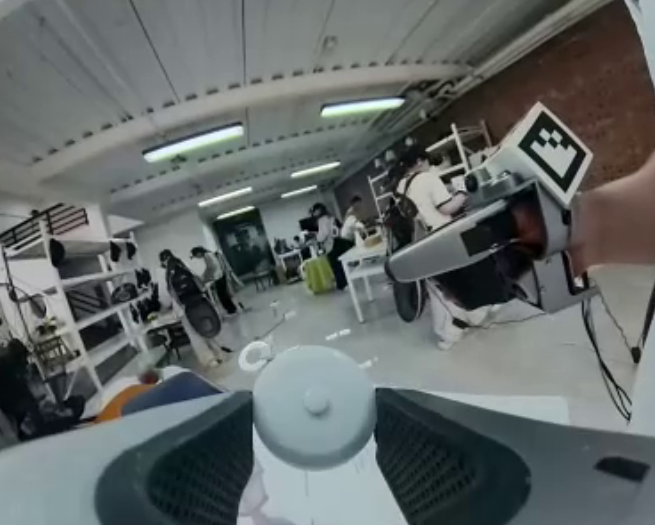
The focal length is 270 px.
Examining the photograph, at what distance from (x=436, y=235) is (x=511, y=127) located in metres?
4.25

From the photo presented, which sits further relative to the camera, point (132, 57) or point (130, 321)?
point (130, 321)

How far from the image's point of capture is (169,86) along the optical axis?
6.771 feet

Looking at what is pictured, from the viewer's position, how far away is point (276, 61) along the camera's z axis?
2326 millimetres

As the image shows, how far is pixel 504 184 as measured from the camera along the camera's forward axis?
0.19 meters

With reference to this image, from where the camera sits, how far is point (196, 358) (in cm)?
326.1

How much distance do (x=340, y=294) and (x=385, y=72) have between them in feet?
11.16

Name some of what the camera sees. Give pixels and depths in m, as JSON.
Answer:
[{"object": "round case", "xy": [312, 406], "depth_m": 0.092}]

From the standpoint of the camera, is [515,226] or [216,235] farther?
[216,235]

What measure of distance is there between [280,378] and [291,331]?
355.1 cm

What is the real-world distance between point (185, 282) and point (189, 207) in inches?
109.23

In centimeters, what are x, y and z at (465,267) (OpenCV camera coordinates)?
(12.3, 0.5, 22.6)

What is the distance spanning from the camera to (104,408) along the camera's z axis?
165.2cm

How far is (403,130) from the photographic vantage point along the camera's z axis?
486.7 centimetres

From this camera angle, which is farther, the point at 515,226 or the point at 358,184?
the point at 358,184

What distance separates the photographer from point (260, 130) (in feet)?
12.63

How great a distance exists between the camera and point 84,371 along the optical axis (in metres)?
1.90

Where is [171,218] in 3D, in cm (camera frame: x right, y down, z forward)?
(-314.8, -90.7, 489.3)
